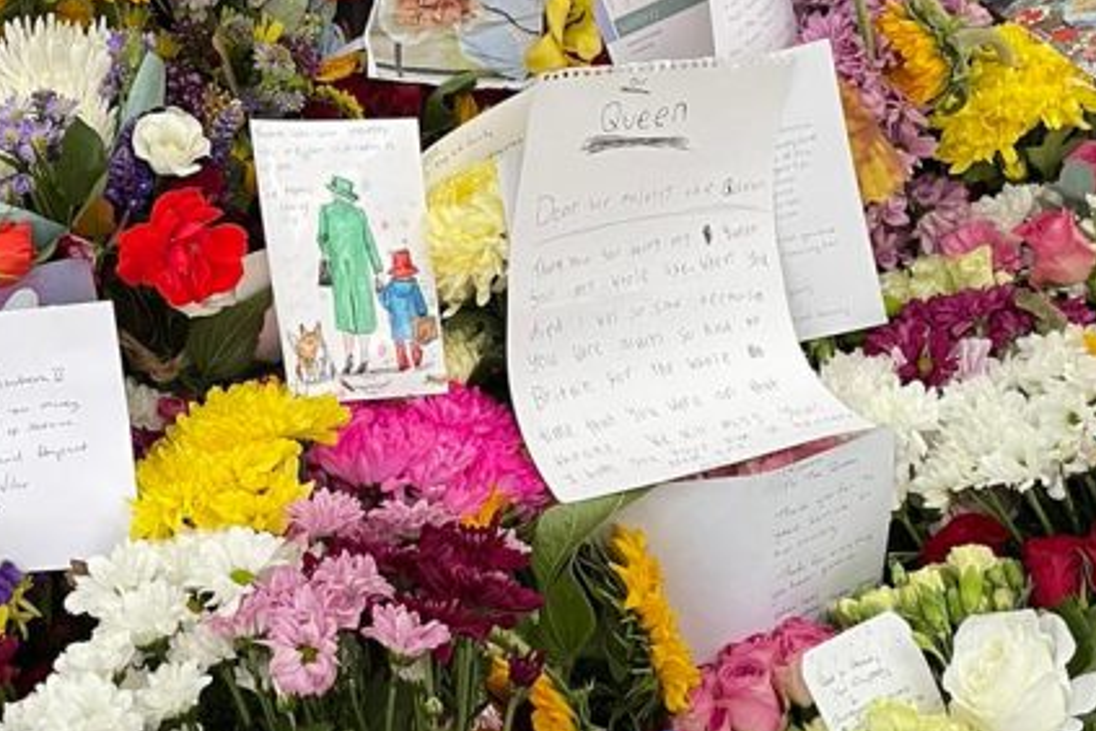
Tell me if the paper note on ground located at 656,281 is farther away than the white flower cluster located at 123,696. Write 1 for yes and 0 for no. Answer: 1
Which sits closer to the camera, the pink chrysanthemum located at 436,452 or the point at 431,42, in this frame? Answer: The pink chrysanthemum located at 436,452
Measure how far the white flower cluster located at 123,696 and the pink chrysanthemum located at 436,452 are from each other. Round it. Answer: Roughly 1ft
